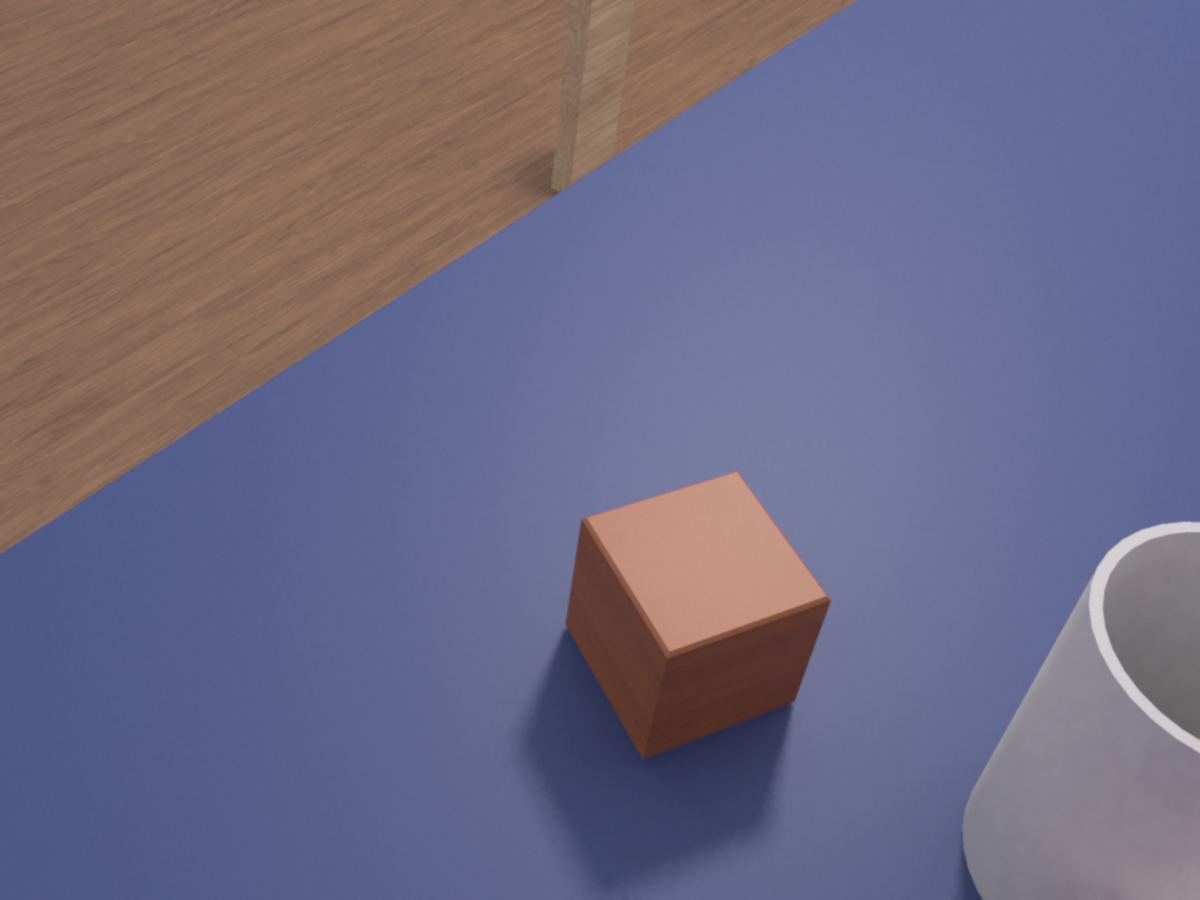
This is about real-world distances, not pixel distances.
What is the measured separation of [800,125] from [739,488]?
266 millimetres

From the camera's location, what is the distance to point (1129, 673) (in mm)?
381

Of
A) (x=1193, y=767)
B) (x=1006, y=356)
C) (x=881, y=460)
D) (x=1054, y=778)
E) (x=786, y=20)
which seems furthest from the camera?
(x=786, y=20)

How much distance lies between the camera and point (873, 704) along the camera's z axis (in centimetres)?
41.5

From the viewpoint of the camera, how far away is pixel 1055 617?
445 mm

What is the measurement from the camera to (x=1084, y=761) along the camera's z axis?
1.063ft

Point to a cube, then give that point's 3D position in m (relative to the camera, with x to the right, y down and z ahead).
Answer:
(692,611), at (0.023, 0.041, 0.369)

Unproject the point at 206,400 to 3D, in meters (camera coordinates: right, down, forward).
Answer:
(-0.455, -0.057, 1.689)

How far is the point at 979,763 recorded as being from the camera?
0.405 meters

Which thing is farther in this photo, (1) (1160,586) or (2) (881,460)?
(2) (881,460)

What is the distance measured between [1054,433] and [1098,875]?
20.0cm

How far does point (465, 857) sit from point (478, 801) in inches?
0.64

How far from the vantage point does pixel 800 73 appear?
25.41 inches

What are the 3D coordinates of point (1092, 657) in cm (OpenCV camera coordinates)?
(10.7, 4.5, 31.6)

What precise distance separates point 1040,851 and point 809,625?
0.079 m

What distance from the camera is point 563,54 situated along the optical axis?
228.8 centimetres

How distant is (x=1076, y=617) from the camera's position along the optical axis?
33.0cm

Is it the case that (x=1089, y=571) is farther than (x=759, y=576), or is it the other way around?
(x=1089, y=571)
